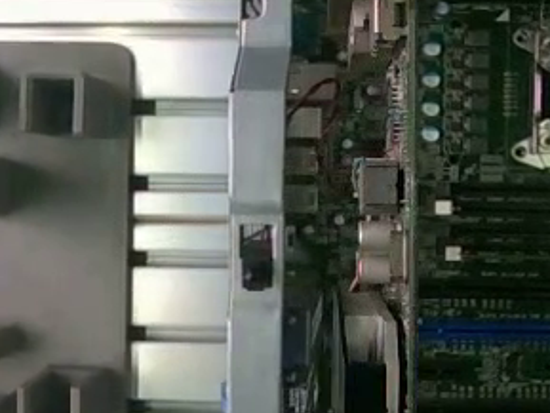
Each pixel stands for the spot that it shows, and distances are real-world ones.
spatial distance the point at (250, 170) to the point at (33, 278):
0.223 meters
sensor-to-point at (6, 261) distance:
0.408 meters
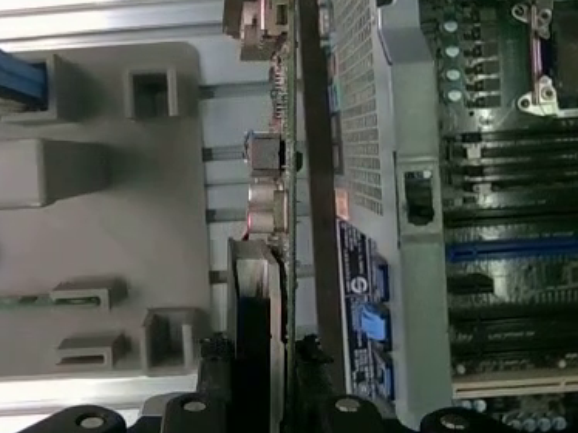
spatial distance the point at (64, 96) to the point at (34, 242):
0.098 meters
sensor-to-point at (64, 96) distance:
0.350 meters
